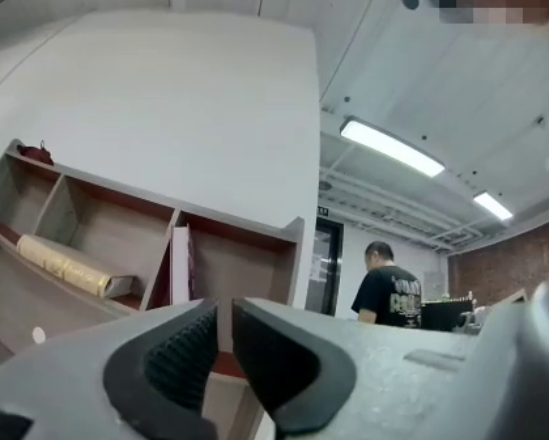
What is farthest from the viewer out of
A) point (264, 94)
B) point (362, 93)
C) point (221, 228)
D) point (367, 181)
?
point (367, 181)

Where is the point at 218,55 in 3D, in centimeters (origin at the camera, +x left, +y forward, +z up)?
(22.1, 73.2, 78.1)

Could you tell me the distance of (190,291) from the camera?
0.995 feet

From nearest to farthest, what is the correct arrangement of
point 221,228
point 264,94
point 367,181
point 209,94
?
point 221,228 → point 209,94 → point 264,94 → point 367,181

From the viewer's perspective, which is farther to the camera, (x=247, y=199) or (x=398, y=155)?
(x=398, y=155)

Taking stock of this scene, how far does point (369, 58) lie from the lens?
1.27m

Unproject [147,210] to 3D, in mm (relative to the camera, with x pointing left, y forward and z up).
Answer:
(296, 397, 20)

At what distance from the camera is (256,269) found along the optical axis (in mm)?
499

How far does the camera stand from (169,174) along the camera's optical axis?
0.50 metres

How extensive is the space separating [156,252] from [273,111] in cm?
62.8

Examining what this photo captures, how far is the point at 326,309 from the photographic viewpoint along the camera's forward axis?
3.31 meters

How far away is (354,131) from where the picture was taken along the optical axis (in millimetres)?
1499

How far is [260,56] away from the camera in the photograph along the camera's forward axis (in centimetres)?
80.4

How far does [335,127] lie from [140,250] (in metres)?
2.00

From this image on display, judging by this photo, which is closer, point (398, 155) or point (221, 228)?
point (221, 228)

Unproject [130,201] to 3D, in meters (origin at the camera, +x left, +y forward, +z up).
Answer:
(0.320, 0.363, 0.040)

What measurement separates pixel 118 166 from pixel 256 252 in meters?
0.48

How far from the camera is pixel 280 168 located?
2.002 feet

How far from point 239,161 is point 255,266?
311 mm

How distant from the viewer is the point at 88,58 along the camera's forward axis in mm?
527

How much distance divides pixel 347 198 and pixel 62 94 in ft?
12.22

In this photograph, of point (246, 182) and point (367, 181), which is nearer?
point (246, 182)

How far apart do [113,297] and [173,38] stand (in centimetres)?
122.6
